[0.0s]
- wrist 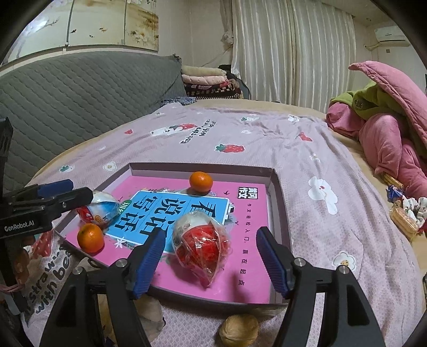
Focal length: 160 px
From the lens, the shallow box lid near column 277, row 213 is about 20 cm away.
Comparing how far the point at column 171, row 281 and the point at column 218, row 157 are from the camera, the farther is the point at column 218, row 157.
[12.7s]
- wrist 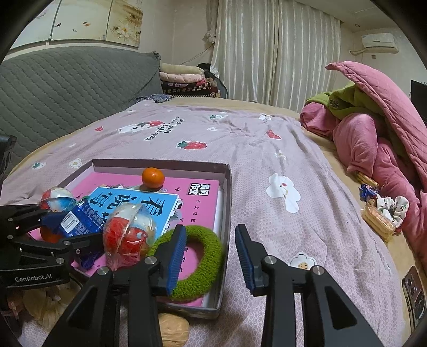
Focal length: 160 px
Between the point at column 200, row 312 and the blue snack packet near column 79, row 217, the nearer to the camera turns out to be the point at column 200, row 312.
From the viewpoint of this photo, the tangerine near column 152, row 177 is 24 cm away.
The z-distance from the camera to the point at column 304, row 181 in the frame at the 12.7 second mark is 30 cm.
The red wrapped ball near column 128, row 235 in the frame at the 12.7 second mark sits 12 cm from the camera.
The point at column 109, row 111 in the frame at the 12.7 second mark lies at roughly 88 cm from the camera.
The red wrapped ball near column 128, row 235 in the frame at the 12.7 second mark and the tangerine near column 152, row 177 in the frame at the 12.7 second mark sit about 13 cm from each other.
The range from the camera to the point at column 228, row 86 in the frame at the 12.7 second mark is 225 cm.
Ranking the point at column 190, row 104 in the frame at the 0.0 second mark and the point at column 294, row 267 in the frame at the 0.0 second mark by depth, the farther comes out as the point at column 190, row 104 in the frame at the 0.0 second mark.
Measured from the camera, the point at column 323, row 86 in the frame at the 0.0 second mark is 179 cm away.
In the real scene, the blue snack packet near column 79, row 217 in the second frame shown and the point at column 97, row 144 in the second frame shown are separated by 36 cm, point to point.
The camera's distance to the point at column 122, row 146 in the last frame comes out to 40 cm.
